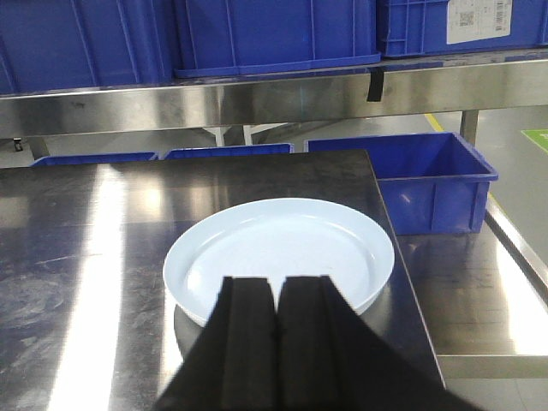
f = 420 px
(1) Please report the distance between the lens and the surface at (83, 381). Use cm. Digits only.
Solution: 26.9
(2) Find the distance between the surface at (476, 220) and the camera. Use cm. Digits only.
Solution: 114.8
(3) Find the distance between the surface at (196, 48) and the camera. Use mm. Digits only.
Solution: 730
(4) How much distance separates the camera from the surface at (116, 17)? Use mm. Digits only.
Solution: 617
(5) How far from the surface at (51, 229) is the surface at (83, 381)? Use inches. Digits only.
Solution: 9.0
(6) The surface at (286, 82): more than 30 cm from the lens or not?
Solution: yes
